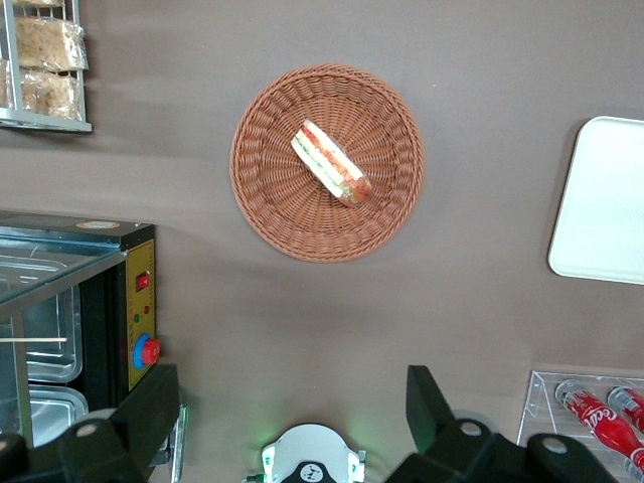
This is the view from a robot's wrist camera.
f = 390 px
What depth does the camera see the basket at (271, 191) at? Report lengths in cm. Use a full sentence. The estimated depth of the basket at (271, 191) from the camera is 63.9 cm.
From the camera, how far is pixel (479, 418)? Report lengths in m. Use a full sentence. Relative to the camera, pixel (479, 418) sits at a depth of 0.740 m.
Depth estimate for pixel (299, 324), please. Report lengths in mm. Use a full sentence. The range from the camera to pixel (299, 324) is 702 mm.
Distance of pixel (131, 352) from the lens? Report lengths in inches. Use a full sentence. Looking through the camera, pixel (131, 352) is about 23.8 in away.
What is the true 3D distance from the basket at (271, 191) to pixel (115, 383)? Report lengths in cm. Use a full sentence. From the basket at (271, 191) to pixel (115, 383) it is 37.9 cm.
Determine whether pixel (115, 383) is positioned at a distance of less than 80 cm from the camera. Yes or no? yes
